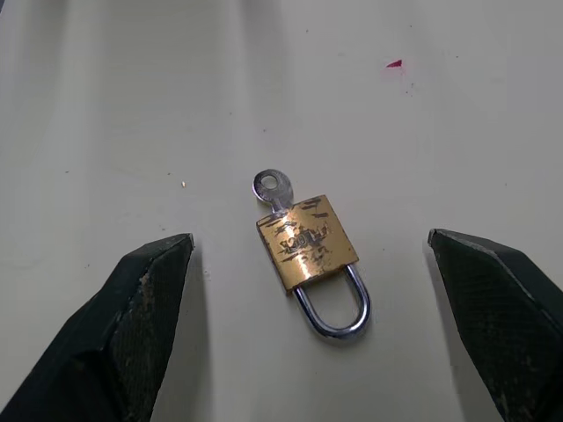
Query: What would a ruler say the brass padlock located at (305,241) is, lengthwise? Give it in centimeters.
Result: 5.7
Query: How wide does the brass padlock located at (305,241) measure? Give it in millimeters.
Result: 22
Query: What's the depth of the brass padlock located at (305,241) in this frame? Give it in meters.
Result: 0.099
